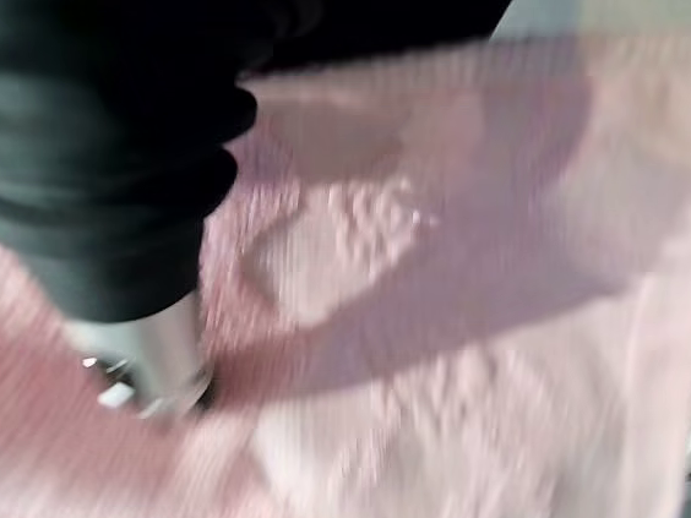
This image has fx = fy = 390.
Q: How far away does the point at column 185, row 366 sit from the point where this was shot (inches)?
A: About 3.2 inches
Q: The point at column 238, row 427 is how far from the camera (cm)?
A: About 11.3 centimetres
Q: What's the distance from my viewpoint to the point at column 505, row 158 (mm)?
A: About 119 millimetres
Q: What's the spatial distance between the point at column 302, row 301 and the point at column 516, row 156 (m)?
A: About 0.076 metres
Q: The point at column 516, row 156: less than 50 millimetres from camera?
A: No
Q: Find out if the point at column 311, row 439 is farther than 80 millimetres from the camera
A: Yes
